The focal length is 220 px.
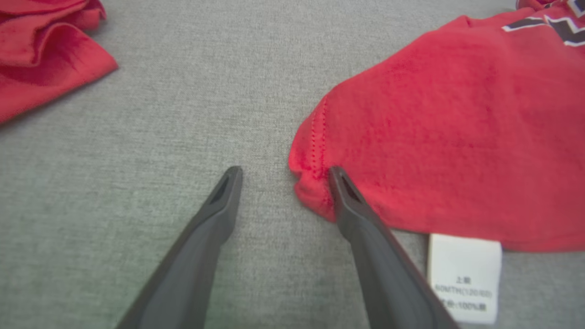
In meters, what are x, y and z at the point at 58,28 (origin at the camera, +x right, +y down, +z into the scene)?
(-0.121, -0.068, 0.109)

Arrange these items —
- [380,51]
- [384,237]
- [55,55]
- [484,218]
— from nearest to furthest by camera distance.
1. [384,237]
2. [484,218]
3. [55,55]
4. [380,51]

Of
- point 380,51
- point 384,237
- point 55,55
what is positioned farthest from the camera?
point 380,51

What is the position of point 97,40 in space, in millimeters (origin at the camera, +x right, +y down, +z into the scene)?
(-125, -76, 139)

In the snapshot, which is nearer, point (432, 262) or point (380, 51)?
point (432, 262)

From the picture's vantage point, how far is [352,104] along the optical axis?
0.104 meters

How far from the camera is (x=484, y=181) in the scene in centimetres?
8.9

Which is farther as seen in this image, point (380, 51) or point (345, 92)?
point (380, 51)

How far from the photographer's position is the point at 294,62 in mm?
141

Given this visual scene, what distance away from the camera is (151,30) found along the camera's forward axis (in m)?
0.148

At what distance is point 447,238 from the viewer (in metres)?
0.090

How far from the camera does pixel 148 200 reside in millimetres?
94

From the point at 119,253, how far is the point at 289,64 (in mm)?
129

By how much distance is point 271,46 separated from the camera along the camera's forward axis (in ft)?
0.487

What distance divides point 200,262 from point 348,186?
0.058 metres

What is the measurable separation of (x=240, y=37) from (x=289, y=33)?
0.034 metres

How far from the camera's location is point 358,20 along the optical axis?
0.175 meters

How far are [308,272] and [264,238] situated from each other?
21mm

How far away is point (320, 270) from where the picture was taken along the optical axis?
0.088 meters

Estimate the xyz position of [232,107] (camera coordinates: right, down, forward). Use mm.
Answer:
(-31, -27, 120)

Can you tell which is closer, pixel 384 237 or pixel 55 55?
pixel 384 237

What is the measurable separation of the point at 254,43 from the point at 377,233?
0.452 feet

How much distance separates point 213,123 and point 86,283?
3.25 inches
